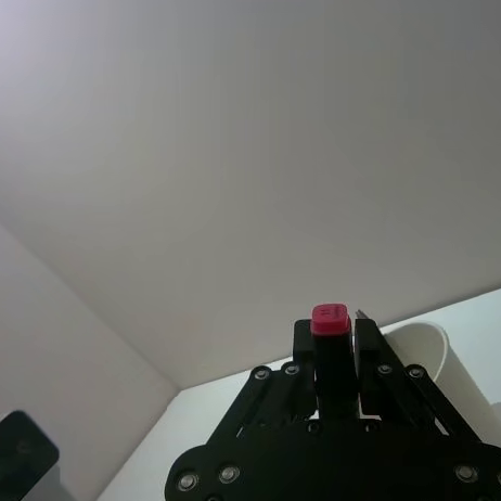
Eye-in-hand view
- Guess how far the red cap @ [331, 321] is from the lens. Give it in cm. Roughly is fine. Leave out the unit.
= 15
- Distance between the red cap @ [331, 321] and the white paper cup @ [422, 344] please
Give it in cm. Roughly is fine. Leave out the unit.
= 18
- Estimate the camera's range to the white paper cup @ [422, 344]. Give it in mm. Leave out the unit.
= 307
